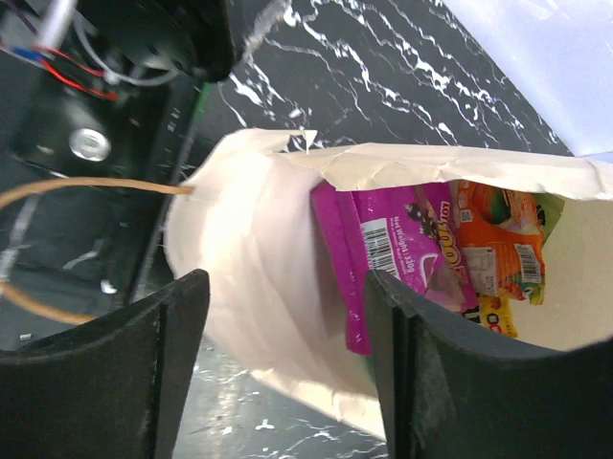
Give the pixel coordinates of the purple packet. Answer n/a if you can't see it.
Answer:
x=402, y=249
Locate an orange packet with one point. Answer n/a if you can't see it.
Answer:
x=498, y=249
